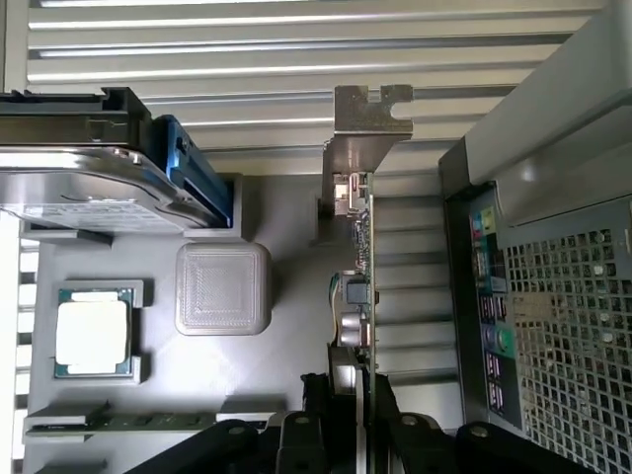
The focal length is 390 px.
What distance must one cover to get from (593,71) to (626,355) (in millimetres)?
97

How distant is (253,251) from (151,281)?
0.164 m

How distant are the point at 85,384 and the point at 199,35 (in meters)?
0.253

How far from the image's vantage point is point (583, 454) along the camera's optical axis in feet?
0.523

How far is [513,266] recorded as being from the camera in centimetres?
20.5

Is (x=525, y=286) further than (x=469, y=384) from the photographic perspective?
No

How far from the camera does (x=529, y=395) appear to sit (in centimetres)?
19.6

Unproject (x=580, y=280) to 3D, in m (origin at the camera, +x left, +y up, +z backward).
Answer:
(-0.107, -0.016, -0.155)

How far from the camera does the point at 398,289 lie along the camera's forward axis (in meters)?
0.266

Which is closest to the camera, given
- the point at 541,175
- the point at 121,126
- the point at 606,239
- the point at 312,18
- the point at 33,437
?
the point at 121,126

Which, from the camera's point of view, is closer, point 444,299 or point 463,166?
point 463,166

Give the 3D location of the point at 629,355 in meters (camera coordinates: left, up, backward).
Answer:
(-0.109, -0.039, -0.133)

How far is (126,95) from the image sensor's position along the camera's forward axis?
0.116 m

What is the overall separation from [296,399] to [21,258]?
0.209 m

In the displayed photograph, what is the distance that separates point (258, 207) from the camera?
26.5 centimetres

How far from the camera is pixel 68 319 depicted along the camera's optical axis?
23.8cm

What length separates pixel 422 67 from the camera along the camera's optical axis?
28.5 centimetres

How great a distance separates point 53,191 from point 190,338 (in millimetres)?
138

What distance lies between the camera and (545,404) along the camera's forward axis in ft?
0.602

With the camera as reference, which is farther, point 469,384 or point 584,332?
point 469,384

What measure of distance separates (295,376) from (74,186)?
0.175m

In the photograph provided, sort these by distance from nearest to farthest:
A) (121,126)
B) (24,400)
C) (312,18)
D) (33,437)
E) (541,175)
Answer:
(121,126) → (541,175) → (33,437) → (24,400) → (312,18)

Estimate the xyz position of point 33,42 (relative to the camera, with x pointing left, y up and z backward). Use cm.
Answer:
(20.6, 14.5, -28.1)
